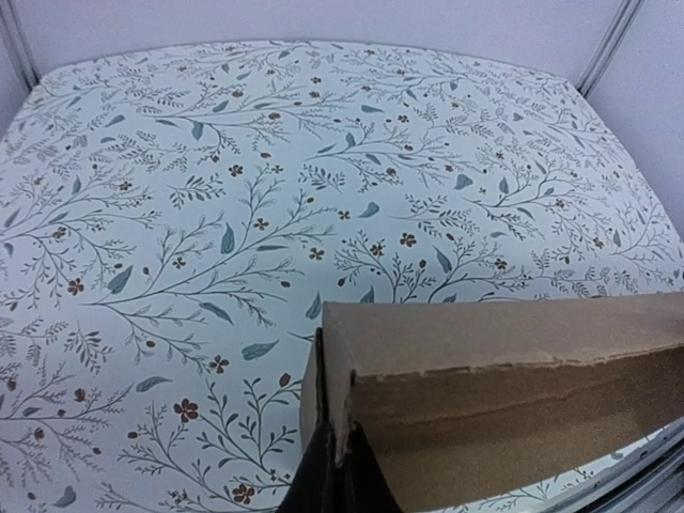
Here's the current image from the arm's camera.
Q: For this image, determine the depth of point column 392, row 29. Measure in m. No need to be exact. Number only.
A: 0.57
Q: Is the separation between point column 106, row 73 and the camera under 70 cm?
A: yes
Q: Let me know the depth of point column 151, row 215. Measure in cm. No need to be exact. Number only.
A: 34
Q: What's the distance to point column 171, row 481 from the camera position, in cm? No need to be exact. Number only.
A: 22
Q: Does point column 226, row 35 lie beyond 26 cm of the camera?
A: yes
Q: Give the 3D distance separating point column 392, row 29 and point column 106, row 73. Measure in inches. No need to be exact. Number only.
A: 20
